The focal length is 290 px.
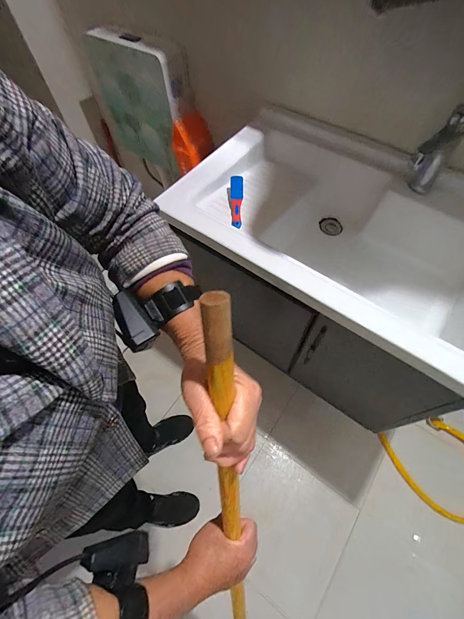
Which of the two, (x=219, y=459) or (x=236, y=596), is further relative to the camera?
(x=236, y=596)

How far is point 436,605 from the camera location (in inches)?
34.39

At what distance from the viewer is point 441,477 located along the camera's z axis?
103.2 cm

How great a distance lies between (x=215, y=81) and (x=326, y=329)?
3.017 feet

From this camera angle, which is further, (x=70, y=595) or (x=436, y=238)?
(x=436, y=238)

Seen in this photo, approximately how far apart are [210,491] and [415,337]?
34.43 inches

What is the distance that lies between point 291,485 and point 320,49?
1.319m

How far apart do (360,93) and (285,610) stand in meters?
1.471

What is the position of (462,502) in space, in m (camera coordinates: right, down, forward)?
(0.775, 0.647, 0.987)

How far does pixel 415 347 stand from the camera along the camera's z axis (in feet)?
1.685

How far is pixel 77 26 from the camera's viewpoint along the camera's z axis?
1.005 meters

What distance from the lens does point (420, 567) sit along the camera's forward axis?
941mm

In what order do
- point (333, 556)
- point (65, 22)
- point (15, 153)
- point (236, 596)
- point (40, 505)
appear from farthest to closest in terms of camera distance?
point (65, 22) → point (333, 556) → point (236, 596) → point (40, 505) → point (15, 153)

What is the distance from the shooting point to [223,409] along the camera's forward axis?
28.2cm

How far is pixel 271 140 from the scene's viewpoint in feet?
3.065

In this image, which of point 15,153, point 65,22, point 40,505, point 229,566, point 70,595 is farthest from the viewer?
point 65,22

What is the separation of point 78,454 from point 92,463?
13.7 cm

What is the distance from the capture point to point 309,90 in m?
0.900

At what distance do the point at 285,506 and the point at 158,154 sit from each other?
140.5 centimetres

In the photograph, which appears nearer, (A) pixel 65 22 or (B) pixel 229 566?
(B) pixel 229 566

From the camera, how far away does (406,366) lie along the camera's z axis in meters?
0.541

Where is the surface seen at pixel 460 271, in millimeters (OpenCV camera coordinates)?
(560, -93, 719)

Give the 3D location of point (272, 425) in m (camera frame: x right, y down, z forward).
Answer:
(0.154, 0.446, 1.131)
